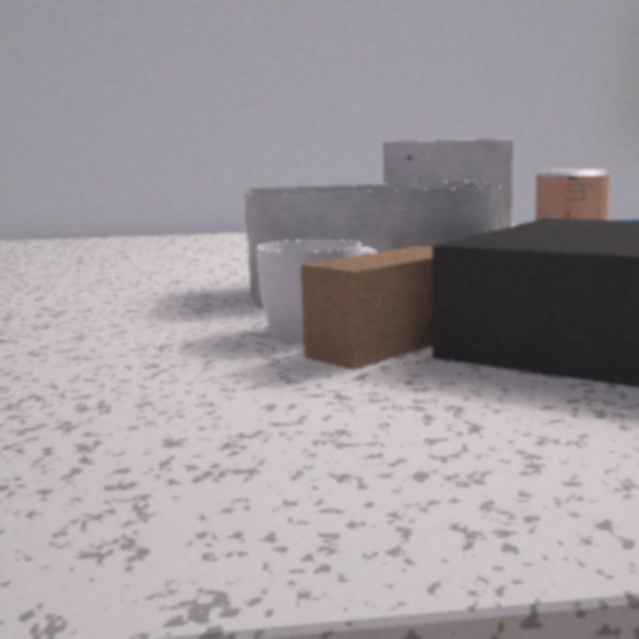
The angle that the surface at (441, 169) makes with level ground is 90°.
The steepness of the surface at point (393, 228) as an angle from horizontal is 90°.
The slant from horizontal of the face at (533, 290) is 90°.
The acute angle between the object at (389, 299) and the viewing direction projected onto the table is 48°.
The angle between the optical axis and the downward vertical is 77°.
